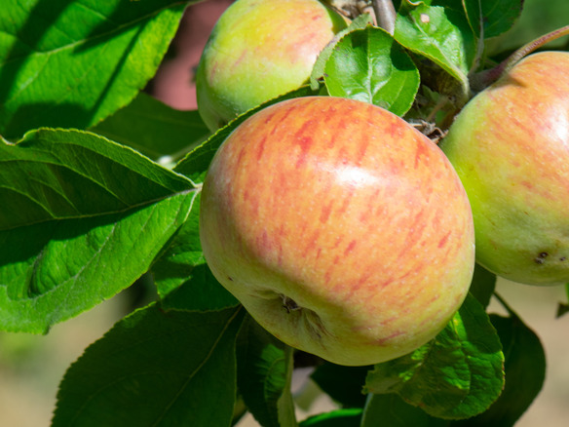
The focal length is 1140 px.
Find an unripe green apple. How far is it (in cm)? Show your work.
Pixel: (338, 229)
Opposite edges: (225, 141), (451, 315)
Size in pixels = sqrt((451 - 225)^2 + (315 - 141)^2) = 285 px
Real size ≈ 6.9 cm
Depth = focal length * real size / size in pixels = 1140 * 6.9 / 285 = 27.6 cm
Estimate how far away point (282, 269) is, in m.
0.269
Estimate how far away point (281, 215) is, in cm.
26.8
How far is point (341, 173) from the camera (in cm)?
27.2
